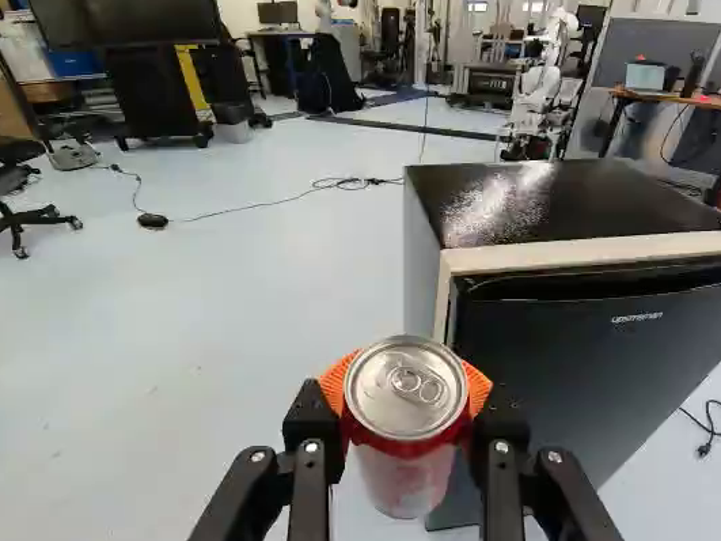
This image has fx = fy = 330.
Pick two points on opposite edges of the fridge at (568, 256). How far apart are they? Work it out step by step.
Real size ≈ 57.2 cm
Edges: (469, 164), (701, 379)
Apparent size = √((701 - 469)² + (379 - 164)²) = 316 px
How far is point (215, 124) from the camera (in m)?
3.967
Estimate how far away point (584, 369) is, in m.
0.467
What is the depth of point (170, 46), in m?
3.022
